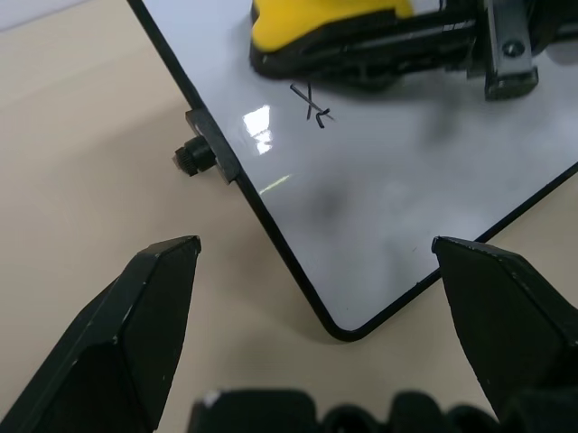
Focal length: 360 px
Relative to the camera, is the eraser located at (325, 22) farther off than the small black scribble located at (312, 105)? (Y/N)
N
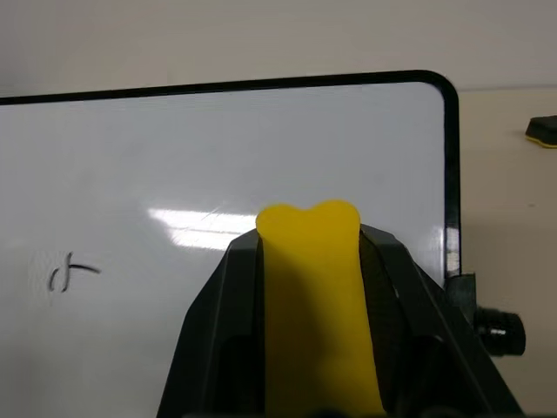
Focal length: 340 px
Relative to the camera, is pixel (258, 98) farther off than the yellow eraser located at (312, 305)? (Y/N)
Y
